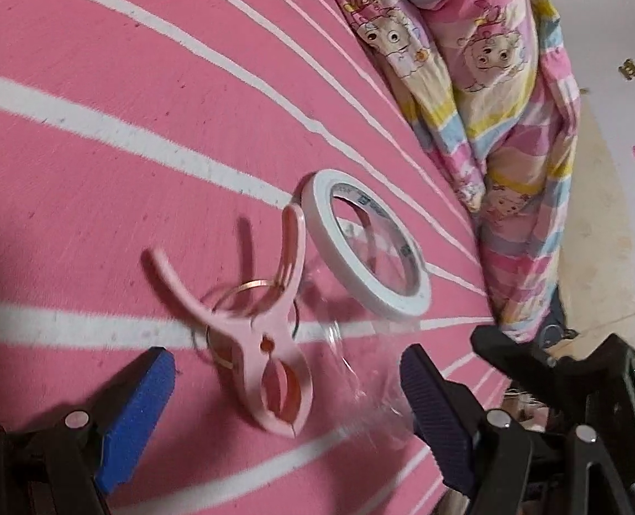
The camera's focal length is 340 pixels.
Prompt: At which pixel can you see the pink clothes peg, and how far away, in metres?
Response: [260, 343], 0.128 m

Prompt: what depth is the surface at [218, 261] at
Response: About 0.133 m.

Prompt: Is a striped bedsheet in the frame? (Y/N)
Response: Y.

